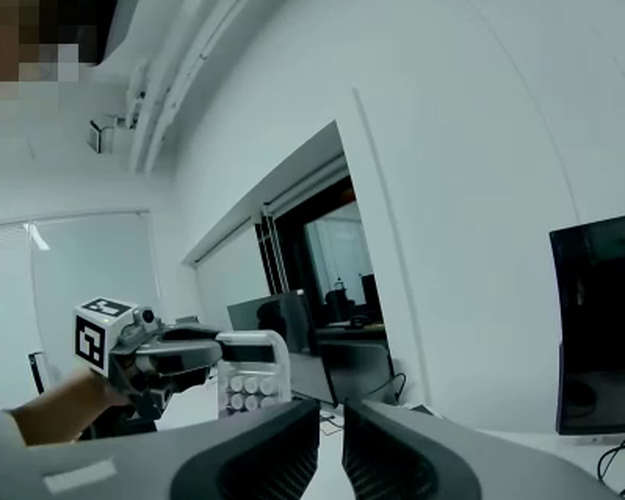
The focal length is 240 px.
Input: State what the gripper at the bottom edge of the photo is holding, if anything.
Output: The gripper is holding nothing; its jaws are open and empty.
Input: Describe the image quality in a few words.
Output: Slightly soft, with a cool tint and wide-angle distortion.
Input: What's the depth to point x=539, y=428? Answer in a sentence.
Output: The camera is separated from point x=539, y=428 by 35.0cm.
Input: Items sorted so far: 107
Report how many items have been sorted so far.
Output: 107 items have been sorted so far.
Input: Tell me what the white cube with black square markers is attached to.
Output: The marker cube is mounted on the hand-held gripper device at the left.
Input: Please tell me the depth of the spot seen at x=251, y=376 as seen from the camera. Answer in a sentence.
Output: In this image, the depth of the spot seen at x=251, y=376 is roughly 23.6cm.
